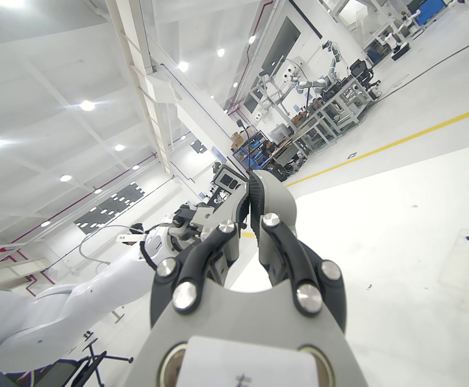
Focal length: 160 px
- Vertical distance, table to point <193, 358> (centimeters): 28.5
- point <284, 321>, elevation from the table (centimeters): 26.9
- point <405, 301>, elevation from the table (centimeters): 0.0
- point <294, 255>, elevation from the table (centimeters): 27.1
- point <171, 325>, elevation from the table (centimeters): 29.3
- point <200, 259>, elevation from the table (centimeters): 29.7
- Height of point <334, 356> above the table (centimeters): 25.8
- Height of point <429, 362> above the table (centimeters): 0.0
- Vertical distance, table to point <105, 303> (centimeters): 29.8
